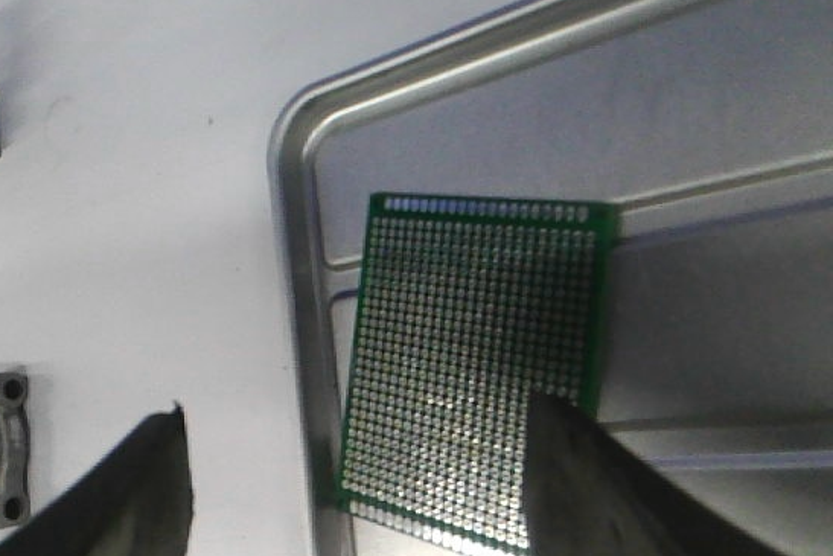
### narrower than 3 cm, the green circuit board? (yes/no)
No

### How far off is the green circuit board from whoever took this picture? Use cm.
Somewhere near 16.8 cm.

